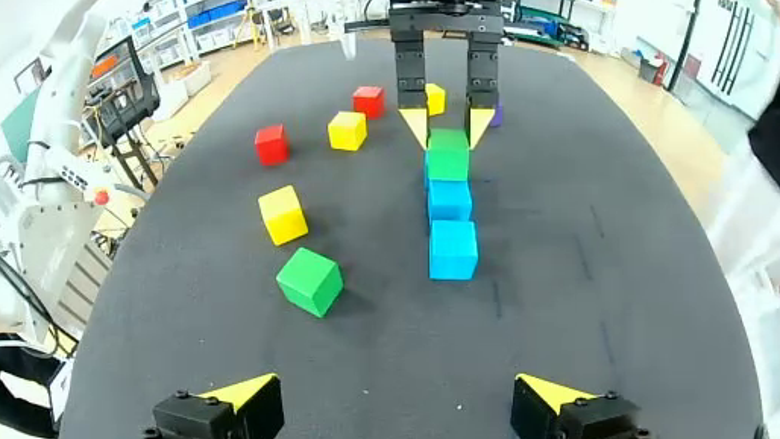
If the image were spun a whole turn in its own plane, would the red cube at (269, 142) lie to the right or left of the blue cube at (451, 239)?
(A) right
(B) left
B
Suppose the red cube at (269, 142) moved straight down the image without any sideways drift. Would it end up in the right half of the frame?
(A) yes
(B) no
B
